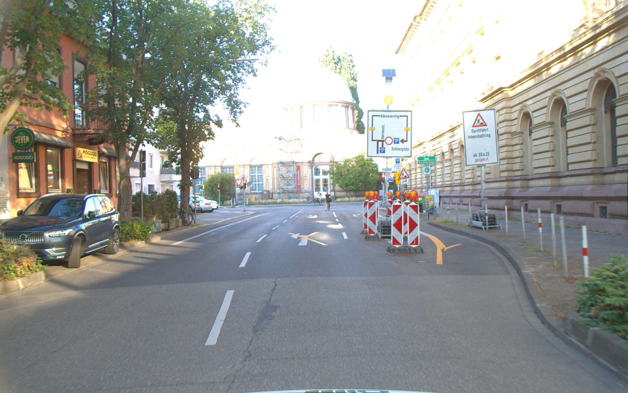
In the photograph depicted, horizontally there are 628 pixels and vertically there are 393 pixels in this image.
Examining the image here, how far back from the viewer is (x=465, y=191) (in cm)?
3532

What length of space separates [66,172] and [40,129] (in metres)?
2.46

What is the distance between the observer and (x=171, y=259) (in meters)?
13.7

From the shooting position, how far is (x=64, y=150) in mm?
22135

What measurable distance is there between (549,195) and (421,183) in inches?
1226

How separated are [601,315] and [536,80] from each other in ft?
58.8

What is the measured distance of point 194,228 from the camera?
27.3 m

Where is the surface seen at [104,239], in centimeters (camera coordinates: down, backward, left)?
(127, -1529, 622)

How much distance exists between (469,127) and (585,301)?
1494cm

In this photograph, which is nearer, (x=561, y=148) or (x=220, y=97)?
(x=561, y=148)

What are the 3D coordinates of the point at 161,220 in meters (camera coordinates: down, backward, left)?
(1.14, -23.31, 6.95)

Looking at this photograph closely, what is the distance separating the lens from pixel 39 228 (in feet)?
40.8

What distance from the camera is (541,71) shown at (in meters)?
20.3

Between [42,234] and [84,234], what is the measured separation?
4.00ft

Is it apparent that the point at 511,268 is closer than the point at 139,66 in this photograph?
Yes

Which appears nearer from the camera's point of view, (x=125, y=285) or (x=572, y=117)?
(x=125, y=285)

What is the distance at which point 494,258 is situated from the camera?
12232 millimetres

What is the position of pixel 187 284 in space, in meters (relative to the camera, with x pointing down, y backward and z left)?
(1.55, -9.48, 2.35)

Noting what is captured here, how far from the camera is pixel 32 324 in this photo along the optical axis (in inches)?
276

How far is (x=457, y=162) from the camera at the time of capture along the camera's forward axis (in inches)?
1482

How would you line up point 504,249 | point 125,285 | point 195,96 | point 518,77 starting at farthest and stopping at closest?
point 195,96
point 518,77
point 504,249
point 125,285

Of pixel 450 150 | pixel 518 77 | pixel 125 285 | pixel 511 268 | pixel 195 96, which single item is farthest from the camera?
pixel 450 150

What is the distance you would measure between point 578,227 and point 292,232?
10324 millimetres
